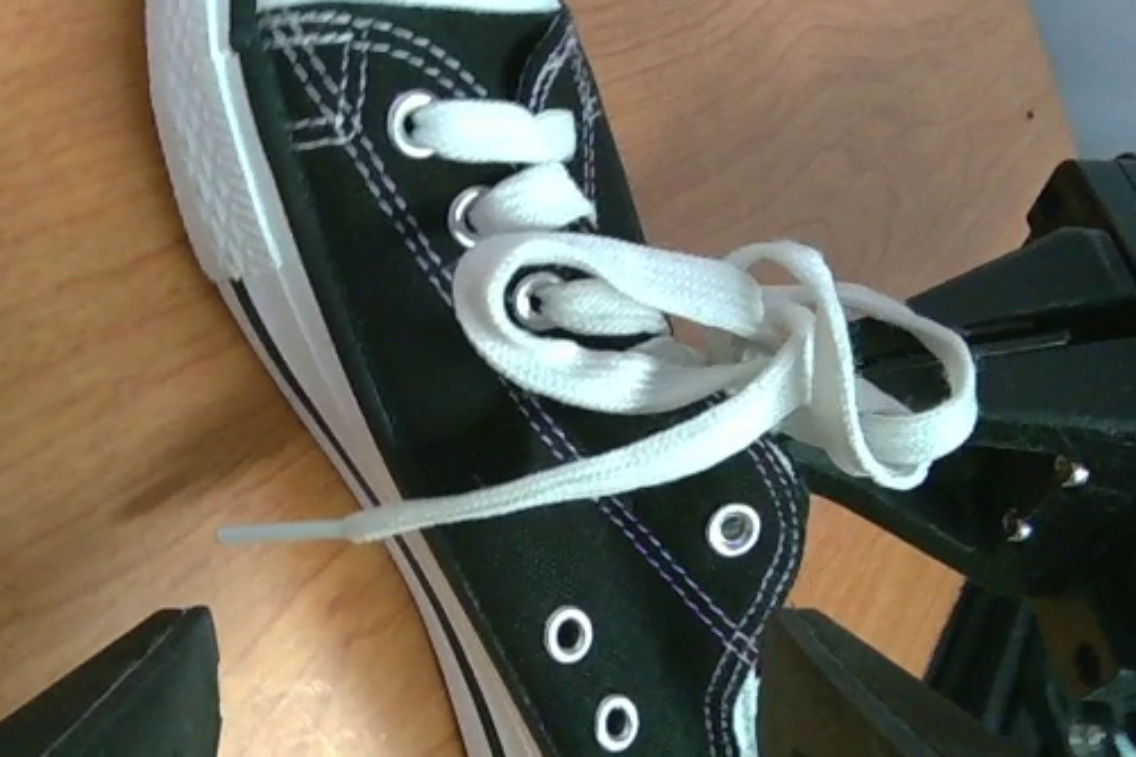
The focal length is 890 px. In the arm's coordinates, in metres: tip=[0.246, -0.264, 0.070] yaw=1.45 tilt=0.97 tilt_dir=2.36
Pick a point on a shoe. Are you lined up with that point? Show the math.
Shoe: pixel (404, 196)
Spot straight below the gripper: (233, 643)
Error right in the image ≈ 0.003 m
Error up in the image ≈ 0.065 m
Image right, in the arm's axes = (cos(yaw), sin(yaw)) = (cos(1.45), sin(1.45)) = (0.121, 0.993)
Image up, in the arm's axes = (-sin(yaw), cos(yaw)) = (-0.993, 0.121)
Move = error right · image right + error up · image up = 0.003 · (0.121, 0.993) + 0.065 · (-0.993, 0.121) = (-0.064, 0.011) m
New position = tip + move = (0.246, -0.264) + (-0.064, 0.011) = (0.182, -0.253) m
Length of the move = √((-0.064)² + 0.011²) = 0.065 m
Lined up (within 0.02 m)? 0.065 ≥ 0.02, so no
